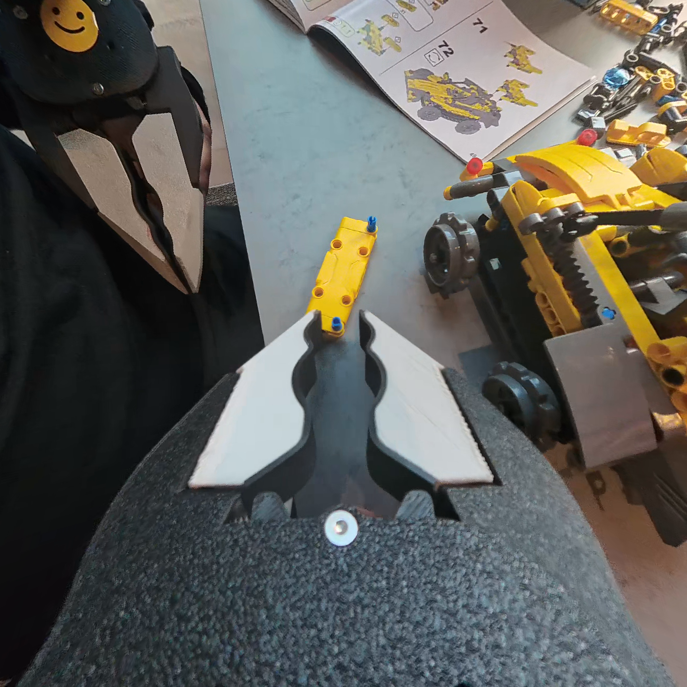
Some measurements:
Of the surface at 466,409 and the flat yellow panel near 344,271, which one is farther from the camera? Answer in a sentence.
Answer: Of the two, the flat yellow panel near 344,271 and the surface at 466,409, the farther is the flat yellow panel near 344,271.
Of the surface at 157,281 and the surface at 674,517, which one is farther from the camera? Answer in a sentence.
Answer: Of the two, the surface at 674,517 and the surface at 157,281, the farther is the surface at 157,281.
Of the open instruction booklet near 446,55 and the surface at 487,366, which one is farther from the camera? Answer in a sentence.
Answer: Of the two, the surface at 487,366 and the open instruction booklet near 446,55, the farther is the open instruction booklet near 446,55.
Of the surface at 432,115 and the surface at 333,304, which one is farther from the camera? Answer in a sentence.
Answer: Of the two, the surface at 333,304 and the surface at 432,115, the farther is the surface at 432,115.
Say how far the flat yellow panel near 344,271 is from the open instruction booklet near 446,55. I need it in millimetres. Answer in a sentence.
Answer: As the crow flies, the flat yellow panel near 344,271 to the open instruction booklet near 446,55 is 193mm.
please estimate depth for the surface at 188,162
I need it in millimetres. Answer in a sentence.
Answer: Judging by eye, the surface at 188,162 is 172mm from the camera.
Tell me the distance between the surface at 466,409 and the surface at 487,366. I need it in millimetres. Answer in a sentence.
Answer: Taking depth into account, the surface at 466,409 and the surface at 487,366 are 84mm apart.
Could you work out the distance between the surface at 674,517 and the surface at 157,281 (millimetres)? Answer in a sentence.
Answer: Measured in 3D, the distance from the surface at 674,517 to the surface at 157,281 is 309mm.
